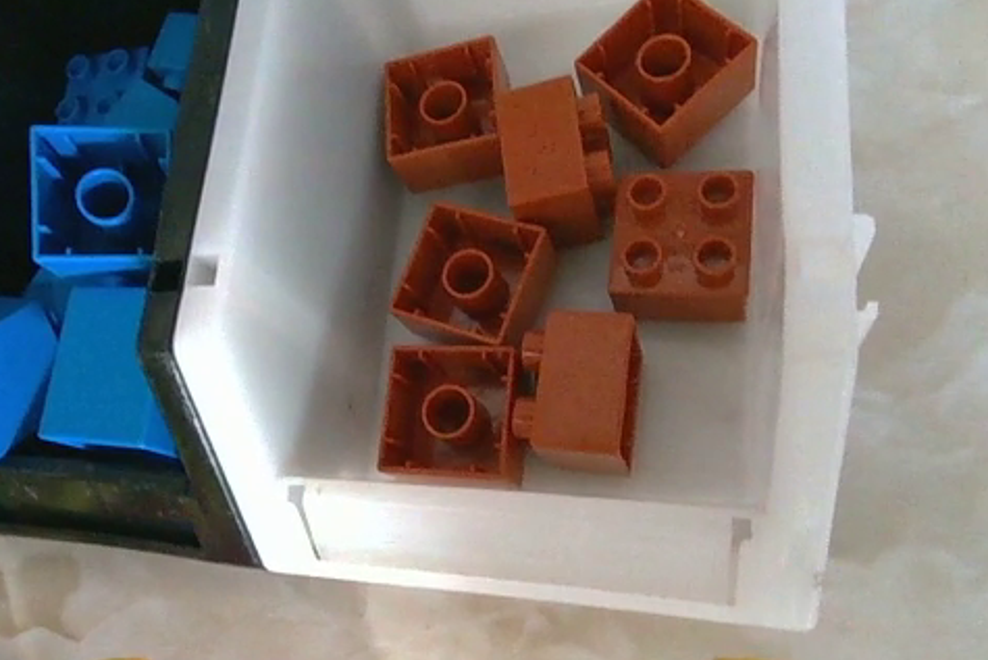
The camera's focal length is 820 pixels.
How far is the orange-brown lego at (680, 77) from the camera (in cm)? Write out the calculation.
True size ≈ 3.6 cm
Endpoints: (622, 16), (721, 120)
Size in pixels = √((721 − 622)² + (120 − 16)²) = 144 px
Depth = focal length × true size / size in pixels = 820 × 3.6 / 144 = 20.5 cm
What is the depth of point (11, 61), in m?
0.252
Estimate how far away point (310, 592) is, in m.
0.224
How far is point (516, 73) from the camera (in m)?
0.239
